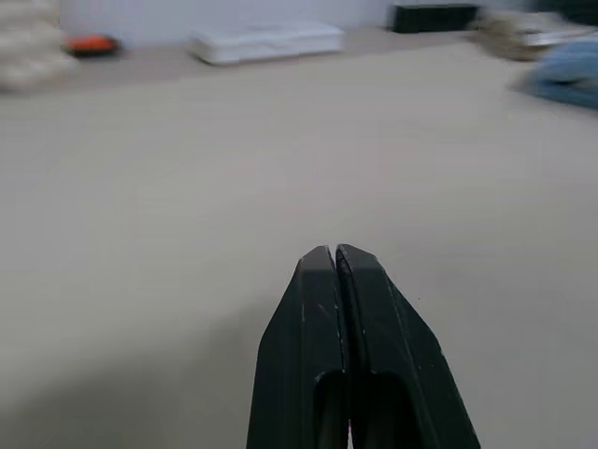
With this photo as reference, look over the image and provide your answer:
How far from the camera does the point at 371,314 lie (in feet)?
0.218

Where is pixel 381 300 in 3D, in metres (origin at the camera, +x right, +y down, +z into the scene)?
(0.016, 0.014, 0.069)

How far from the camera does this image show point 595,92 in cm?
32.6

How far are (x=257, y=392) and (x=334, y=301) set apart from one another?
2.2 centimetres

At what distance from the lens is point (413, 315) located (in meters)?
0.068

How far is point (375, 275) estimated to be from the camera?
0.075m

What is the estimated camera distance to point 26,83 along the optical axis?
1.171 ft

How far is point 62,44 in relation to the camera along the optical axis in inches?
15.24

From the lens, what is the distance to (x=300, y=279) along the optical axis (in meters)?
0.076

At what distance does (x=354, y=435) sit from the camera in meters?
0.067

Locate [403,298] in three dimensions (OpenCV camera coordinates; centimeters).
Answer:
(2.0, 1.4, 7.1)

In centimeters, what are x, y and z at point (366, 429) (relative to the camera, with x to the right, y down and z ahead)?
(1.2, 3.5, 6.4)

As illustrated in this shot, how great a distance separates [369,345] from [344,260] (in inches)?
0.97

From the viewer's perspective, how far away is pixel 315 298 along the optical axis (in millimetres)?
70
